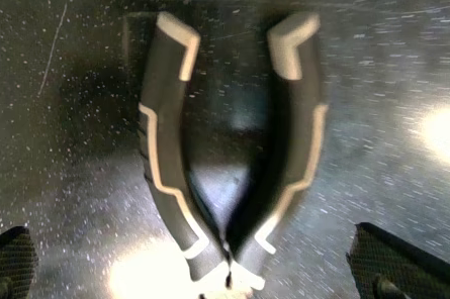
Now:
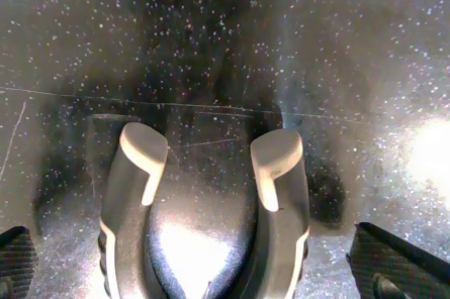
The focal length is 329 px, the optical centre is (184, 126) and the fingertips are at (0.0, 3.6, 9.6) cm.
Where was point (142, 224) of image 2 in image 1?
[181, 103]
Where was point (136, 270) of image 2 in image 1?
[175, 151]
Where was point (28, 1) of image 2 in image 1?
out of view
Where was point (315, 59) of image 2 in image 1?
out of view
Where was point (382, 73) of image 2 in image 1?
out of view
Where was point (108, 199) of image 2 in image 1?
[149, 81]
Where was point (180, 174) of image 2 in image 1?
[207, 68]
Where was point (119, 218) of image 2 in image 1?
[160, 96]
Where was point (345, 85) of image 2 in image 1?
out of view
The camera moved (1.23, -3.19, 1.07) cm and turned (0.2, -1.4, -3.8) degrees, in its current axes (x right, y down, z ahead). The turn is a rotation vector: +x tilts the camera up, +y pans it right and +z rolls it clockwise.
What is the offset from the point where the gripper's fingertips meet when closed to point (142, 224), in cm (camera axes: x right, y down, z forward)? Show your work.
Match in image 1: (181, 103)
Lens distortion: small
Without the rotation = (181, 103) rotated by (-0.2, 1.4, 3.8) degrees = (191, 104)
Shift in y = 104 - 224 = -120 px
Pixels from centre = 104 - 126 = -22 px
Depth = (focal length · move down - pixels from centre · move ahead) / shift = (329 · (-3.19) - (-22) · 1.07) / (-120) = (-1049.51 - (-23.54)) / (-120) = -1025.97 / (-120) = 8.5 cm
Right of the camera = (x - centre x) · depth / focal length = (142 - 184) · 8.5 / 329 = -1.1 cm
Down from the camera = (y - centre y) · depth / focal length = (224 - 126) · 8.5 / 329 = 2.5 cm
Offset = (right, down, depth) - fingertips = (-1.1, 2.5, 8.5) - (0.0, 3.6, 9.6) = (-1.1, -1.1, -1.1) cm
Between the fingers? maybe
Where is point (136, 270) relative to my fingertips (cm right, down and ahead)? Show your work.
Match in image 1: (175, 151)
Lens distortion: small
Without the rotation = (175, 151) rotated by (-0.2, 1.4, 3.8) degrees = (181, 152)
Shift in y = 152 - 270 = -118 px
Pixels from centre = 152 - 126 = 26 px
Depth = (focal length · move down - pixels from centre · move ahead) / shift = (329 · (-3.19) - 26 · 1.07) / (-118) = (-1049.51 - 27.82) / (-118) = -1077.33 / (-118) = 9.1 cm
Right of the camera = (x - centre x) · depth / focal length = (136 - 184) · 9.1 / 329 = -1.3 cm
Down from the camera = (y - centre y) · depth / focal length = (270 - 126) · 9.1 / 329 = 4.0 cm
Offset = (right, down, depth) - fingertips = (-1.3, 4.0, 9.1) - (0.0, 3.6, 9.6) = (-1.3, 0.4, -0.5) cm
Between the fingers? yes
